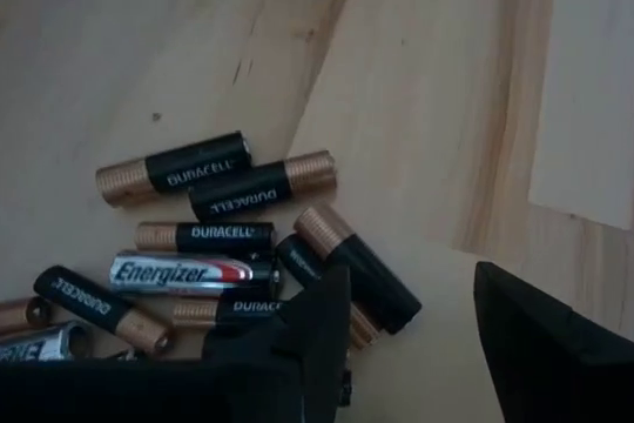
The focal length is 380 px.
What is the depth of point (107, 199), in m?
0.126
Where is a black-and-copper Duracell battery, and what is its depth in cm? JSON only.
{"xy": [62, 286], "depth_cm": 11.5}
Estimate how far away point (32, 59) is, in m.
0.149
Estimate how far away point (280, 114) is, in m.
0.150
